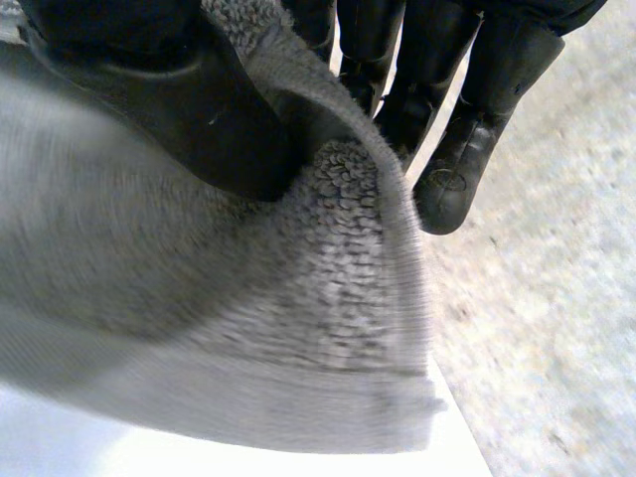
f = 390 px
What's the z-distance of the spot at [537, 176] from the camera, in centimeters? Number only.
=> 55.3
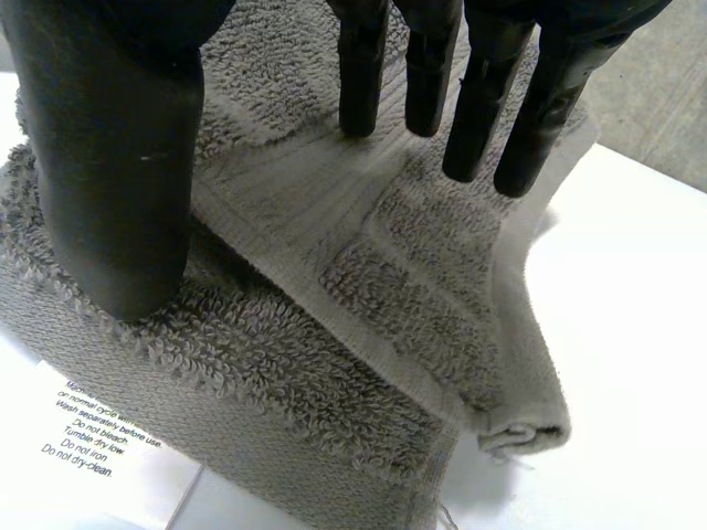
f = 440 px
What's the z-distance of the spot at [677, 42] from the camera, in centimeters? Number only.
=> 53.7
